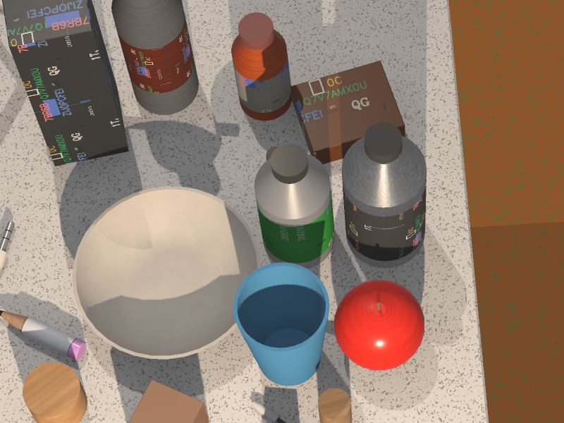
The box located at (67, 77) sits 1.47 m from the camera.
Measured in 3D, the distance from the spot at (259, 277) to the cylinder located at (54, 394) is 0.20 m.
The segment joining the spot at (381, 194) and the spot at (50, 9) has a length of 0.30 m.
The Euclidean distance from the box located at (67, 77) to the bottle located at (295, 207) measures 0.22 m.
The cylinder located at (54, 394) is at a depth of 1.46 m.
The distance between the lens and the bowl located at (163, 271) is 1.54 m.
